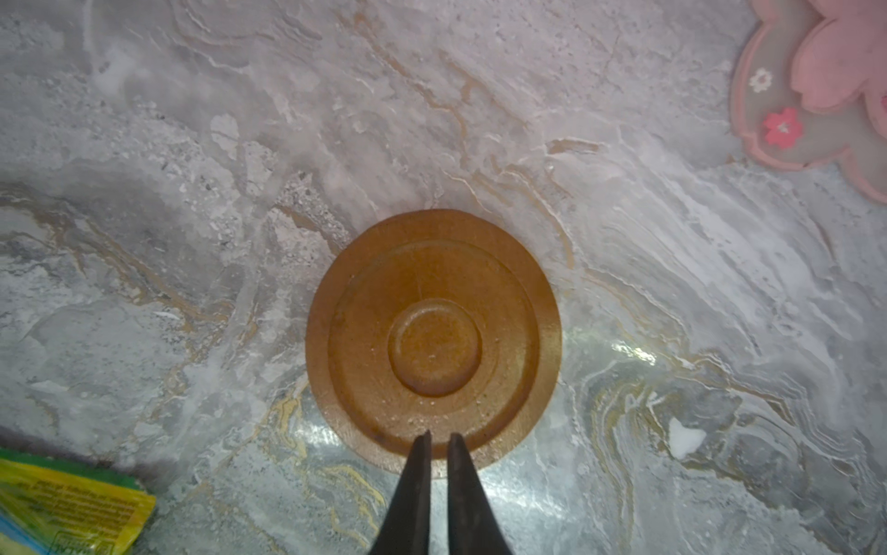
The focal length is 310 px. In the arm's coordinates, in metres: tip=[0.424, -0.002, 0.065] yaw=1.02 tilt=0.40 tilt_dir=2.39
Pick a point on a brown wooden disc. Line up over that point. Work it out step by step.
Brown wooden disc: at (432, 342)
Where the gripper would land: (432, 386)
Gap right in the picture ≈ 0.000 m
Gap up in the picture ≈ 0.019 m
Picture right, in the arm's axes = (cos(yaw), sin(yaw)) = (cos(1.02), sin(1.02)) = (0.523, 0.852)
Picture up, in the arm's axes = (-sin(yaw), cos(yaw)) = (-0.852, 0.523)
Move = gap right × picture right + gap up × picture up = 0.000 × (0.523, 0.852) + 0.019 × (-0.852, 0.523) = (-0.016, 0.010) m
Target = tip + move = (0.424, -0.002) + (-0.016, 0.010) = (0.408, 0.008) m
Length of the move = √((-0.016)² + 0.010²) = 0.019 m
Lined up to begin with (within 0.02 m)? 0.019 < 0.02, so yes
